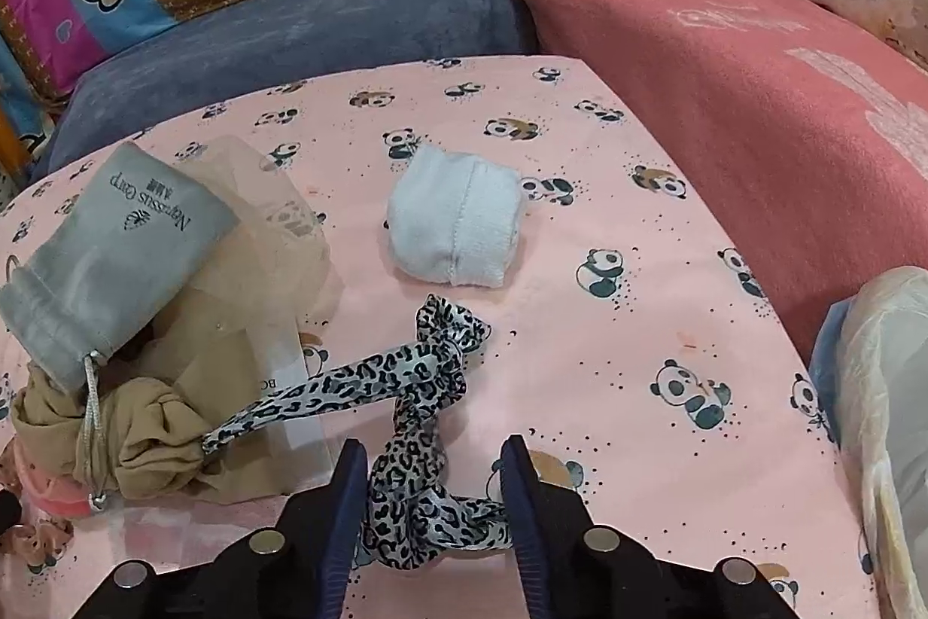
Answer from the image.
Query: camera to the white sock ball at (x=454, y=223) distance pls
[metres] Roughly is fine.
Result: It's roughly 0.18 m from the lens.
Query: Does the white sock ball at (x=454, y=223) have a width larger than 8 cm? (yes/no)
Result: No.
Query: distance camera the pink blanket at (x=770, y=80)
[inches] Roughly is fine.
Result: Somewhere near 11 in.
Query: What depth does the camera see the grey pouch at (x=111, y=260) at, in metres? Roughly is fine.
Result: Looks like 0.14 m.
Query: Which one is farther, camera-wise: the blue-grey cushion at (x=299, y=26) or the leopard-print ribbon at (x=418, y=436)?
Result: I'd go with the blue-grey cushion.
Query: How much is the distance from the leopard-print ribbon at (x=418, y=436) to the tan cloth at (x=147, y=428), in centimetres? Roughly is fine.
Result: The distance is about 9 cm.
